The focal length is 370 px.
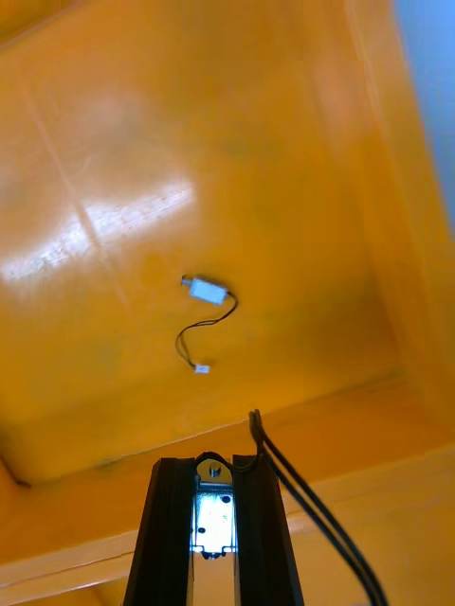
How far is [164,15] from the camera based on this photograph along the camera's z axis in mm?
194

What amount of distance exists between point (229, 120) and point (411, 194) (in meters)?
0.107

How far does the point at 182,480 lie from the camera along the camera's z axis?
9.1 cm

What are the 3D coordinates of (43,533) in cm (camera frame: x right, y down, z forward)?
(-11.4, 15.6, 24.0)

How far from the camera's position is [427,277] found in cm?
15.7

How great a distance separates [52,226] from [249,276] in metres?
0.126

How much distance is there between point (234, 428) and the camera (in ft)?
0.847

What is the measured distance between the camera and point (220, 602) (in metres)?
0.309

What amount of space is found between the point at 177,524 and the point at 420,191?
144 mm

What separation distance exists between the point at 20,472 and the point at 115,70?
11.53 inches

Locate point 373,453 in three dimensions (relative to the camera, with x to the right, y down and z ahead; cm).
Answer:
(8.1, 8.3, 19.3)

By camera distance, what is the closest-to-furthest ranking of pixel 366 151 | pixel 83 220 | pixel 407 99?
pixel 407 99 → pixel 366 151 → pixel 83 220

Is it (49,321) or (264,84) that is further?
(49,321)

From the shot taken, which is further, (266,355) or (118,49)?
(266,355)

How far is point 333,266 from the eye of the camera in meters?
0.223

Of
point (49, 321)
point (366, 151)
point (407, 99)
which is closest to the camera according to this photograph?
point (407, 99)

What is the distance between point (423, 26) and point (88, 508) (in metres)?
0.343

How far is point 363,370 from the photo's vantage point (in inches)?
9.46

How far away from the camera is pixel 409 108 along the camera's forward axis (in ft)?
0.458

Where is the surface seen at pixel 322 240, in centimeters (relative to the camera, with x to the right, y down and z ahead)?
(6.2, -3.1, 22.0)

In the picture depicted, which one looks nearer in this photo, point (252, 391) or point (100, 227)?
point (100, 227)

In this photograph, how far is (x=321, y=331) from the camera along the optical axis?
0.773 ft

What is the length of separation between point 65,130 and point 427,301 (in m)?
0.211
